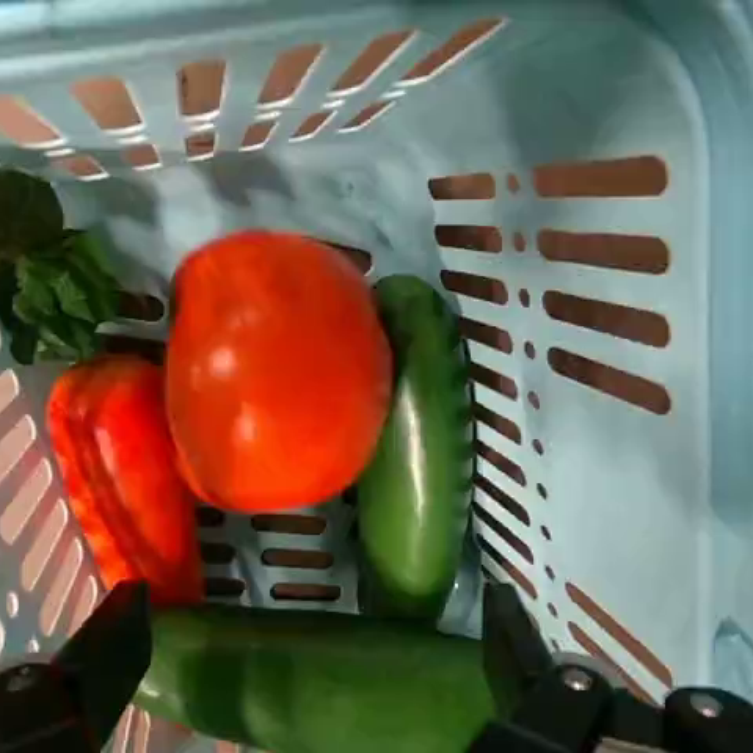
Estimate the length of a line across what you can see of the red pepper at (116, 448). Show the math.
Real span ≈ 8.8 cm
Edges: (93, 359), (157, 600)
Span in the image = √((157 - 93)² + (600 - 359)²) = 249 px
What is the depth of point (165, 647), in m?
0.203
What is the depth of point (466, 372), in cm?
22.8
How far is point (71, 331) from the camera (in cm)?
19.9
